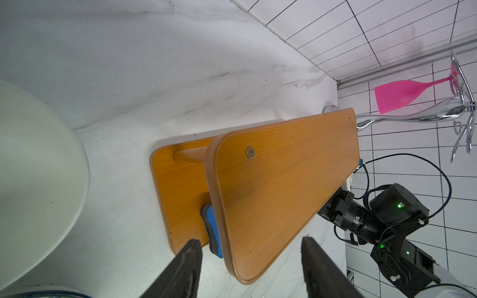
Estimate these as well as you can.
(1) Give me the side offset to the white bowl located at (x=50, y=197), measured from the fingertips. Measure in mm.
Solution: Left by 151 millimeters
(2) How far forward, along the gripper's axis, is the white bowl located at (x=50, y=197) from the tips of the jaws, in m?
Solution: 0.038 meters
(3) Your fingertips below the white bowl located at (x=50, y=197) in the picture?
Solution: Yes
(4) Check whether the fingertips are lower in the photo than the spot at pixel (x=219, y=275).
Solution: No
